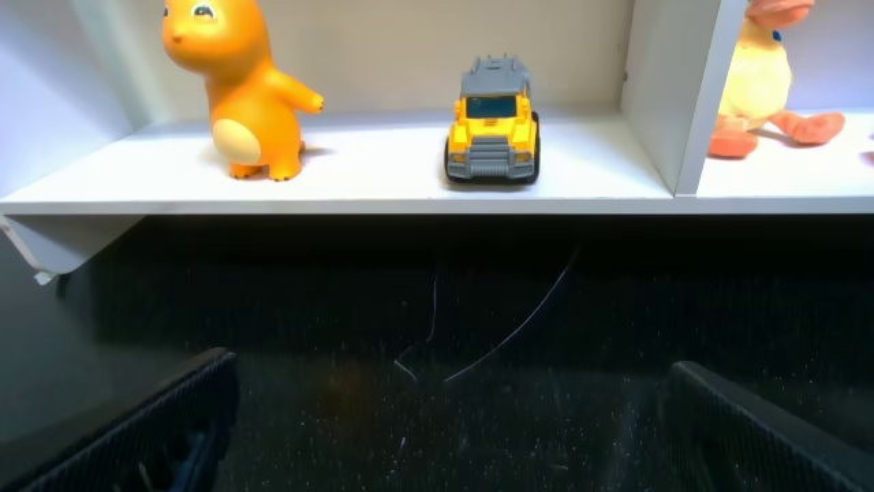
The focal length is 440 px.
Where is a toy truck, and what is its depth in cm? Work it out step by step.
Location: (493, 142)
Endpoints: (491, 179), (494, 57)
Size in the image = √((494 − 491)² + (179 − 57)²) = 122 px
Physical size ≈ 8.2 cm
Distance = focal length × physical size / size in the image = 440 × 8.2 / 122 = 29.6 cm
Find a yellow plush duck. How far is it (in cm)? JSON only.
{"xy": [759, 73], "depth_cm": 31.1}
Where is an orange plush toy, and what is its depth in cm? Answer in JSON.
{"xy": [216, 41], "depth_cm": 28.8}
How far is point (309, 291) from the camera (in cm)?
37.8
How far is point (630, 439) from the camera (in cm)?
24.5
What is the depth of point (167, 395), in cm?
7.7
